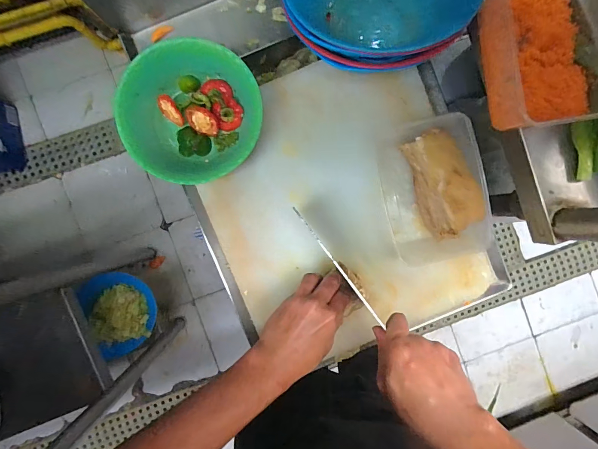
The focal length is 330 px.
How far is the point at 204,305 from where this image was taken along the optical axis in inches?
48.53

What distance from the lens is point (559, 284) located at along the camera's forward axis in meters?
1.288

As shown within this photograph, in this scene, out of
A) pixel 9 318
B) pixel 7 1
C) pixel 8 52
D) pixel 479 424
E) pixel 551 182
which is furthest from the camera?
pixel 8 52

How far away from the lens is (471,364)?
1.275 meters

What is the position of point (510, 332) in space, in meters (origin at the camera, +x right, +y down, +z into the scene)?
(0.824, 0.419, 1.287)

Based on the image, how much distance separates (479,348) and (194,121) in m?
1.346

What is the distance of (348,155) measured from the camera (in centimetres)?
46.3

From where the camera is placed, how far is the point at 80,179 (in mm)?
1182

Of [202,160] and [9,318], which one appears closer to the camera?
[202,160]

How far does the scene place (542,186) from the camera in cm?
39.8

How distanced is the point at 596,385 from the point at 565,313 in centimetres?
29.2

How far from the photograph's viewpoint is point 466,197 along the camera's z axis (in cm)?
39.2

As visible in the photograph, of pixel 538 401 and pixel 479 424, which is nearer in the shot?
pixel 479 424

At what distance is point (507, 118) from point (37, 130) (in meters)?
1.456

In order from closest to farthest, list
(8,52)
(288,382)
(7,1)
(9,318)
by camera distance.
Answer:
(288,382) < (9,318) < (7,1) < (8,52)

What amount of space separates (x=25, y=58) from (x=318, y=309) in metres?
1.396

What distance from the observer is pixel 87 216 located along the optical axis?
117.7 cm

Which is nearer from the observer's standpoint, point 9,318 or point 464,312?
point 9,318

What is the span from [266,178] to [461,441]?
0.358 meters

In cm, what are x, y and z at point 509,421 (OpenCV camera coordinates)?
(82.7, 77.3, 130.0)

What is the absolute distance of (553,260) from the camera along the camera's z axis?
1.283 meters

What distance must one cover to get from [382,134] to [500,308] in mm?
1157

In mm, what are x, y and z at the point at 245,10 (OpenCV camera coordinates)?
(-74, -298, 462)
